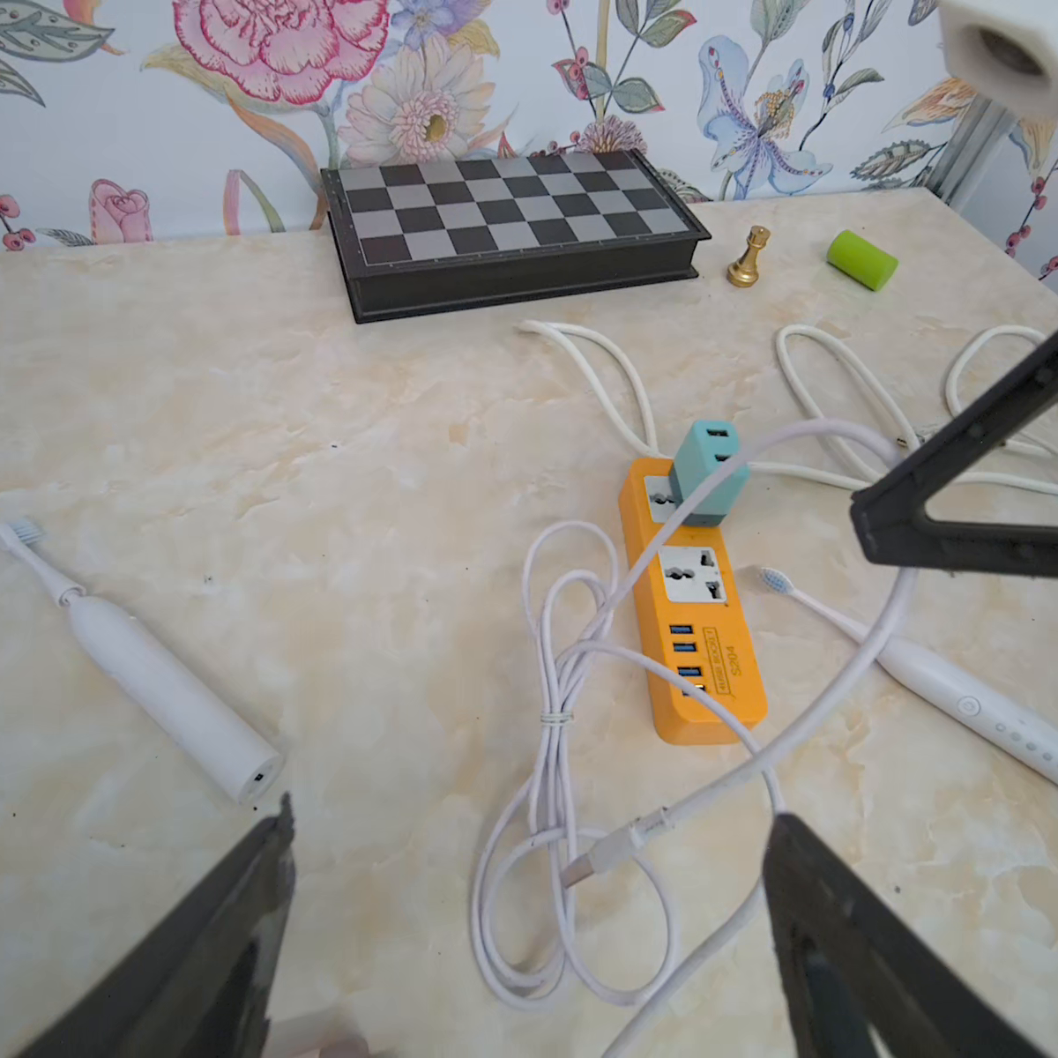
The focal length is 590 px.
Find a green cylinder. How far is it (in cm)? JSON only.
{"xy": [860, 258], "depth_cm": 56.5}
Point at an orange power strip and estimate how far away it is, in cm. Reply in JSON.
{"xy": [696, 637], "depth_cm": 30.9}
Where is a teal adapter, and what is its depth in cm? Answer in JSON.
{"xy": [713, 443], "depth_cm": 32.6}
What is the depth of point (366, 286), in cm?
45.6
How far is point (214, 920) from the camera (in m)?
0.07
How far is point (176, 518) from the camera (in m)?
0.35
